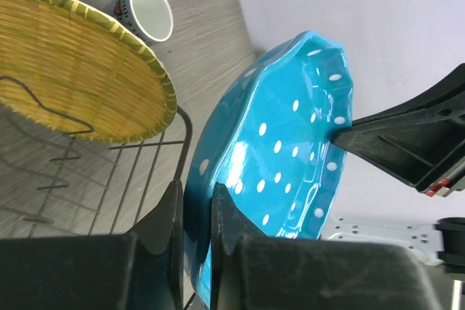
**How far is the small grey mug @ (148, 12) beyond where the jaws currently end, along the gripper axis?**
roughly 28.4 cm

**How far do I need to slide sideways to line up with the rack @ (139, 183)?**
8.5 cm left

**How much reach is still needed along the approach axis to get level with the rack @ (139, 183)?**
roughly 14.7 cm

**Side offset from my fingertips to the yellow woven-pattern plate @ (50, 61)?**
11.6 cm left

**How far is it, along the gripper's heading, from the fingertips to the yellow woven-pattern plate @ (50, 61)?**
roughly 11.9 cm

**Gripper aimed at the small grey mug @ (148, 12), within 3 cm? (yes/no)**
no

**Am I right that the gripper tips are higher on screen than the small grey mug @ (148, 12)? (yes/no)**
no

